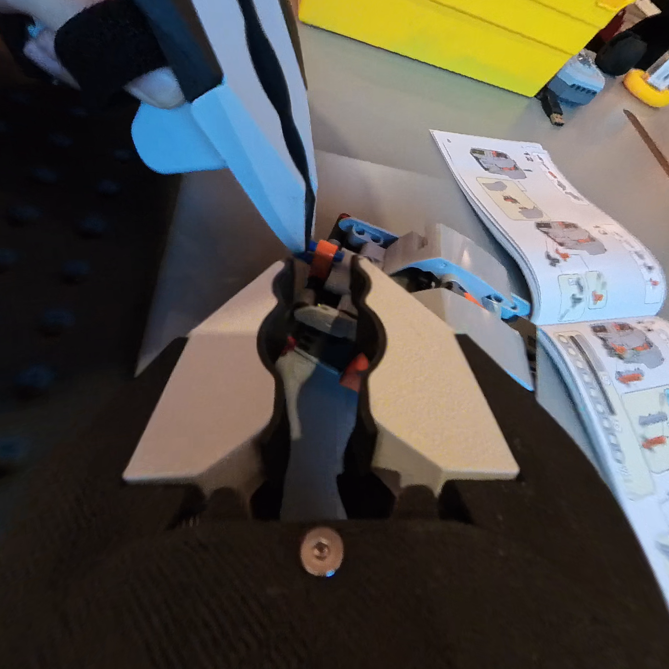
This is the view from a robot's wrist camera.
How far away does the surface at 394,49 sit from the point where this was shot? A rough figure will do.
32 cm
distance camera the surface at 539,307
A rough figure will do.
23 cm
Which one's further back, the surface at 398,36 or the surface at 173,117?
The surface at 398,36
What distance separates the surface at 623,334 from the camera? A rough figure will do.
25 cm
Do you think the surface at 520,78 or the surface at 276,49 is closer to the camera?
The surface at 276,49
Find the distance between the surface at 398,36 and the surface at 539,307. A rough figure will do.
28 cm
